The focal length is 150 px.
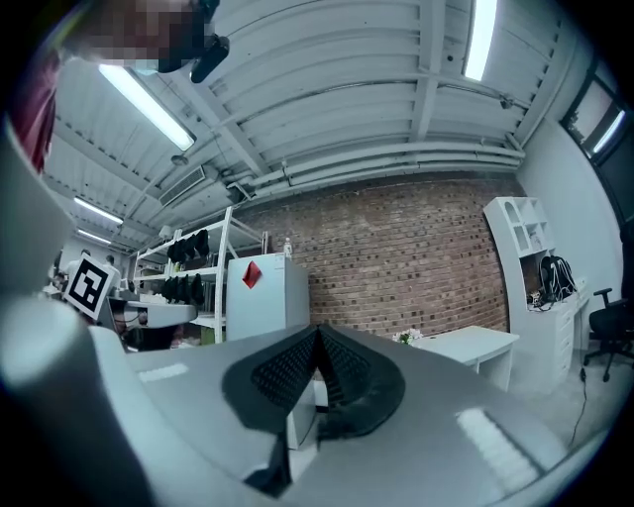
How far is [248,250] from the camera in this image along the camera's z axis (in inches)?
70.01

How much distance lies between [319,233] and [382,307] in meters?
0.99

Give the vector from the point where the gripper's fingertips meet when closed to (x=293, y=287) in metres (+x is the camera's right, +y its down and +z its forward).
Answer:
(-0.170, 0.205, 0.953)

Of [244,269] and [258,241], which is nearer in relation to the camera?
[244,269]

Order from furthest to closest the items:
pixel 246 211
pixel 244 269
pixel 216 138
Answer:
1. pixel 246 211
2. pixel 216 138
3. pixel 244 269

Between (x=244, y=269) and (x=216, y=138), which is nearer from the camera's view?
(x=244, y=269)

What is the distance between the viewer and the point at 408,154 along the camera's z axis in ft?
4.27

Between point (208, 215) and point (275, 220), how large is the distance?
4.663ft

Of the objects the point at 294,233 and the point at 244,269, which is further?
the point at 294,233

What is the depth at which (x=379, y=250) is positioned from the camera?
1400mm

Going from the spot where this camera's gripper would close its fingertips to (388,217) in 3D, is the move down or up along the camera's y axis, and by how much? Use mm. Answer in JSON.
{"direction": "up", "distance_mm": 421}

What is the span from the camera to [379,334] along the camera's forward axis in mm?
1183

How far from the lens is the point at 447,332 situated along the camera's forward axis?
1.00m

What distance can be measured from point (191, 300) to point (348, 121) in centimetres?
232.4

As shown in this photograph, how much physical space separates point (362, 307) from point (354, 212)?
0.99 metres

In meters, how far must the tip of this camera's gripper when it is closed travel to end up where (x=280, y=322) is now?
0.87

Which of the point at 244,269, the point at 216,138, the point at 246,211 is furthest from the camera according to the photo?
the point at 246,211

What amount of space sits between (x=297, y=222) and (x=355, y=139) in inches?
48.07

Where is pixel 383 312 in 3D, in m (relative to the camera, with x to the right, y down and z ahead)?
(0.593, 0.543, 1.230)

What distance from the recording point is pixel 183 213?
2058 mm

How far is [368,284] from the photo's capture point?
1342 millimetres

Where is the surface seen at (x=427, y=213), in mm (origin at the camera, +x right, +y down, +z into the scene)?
(1160, -413, 1352)

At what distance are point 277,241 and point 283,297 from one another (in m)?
1.00

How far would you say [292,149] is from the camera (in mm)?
1616

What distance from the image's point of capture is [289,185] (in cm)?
167.1

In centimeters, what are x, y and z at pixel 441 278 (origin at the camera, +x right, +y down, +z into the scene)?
(115.2, 24.8, 115.4)

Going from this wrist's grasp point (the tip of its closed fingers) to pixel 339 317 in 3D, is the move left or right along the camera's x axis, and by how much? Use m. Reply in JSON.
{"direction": "right", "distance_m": 0.206}
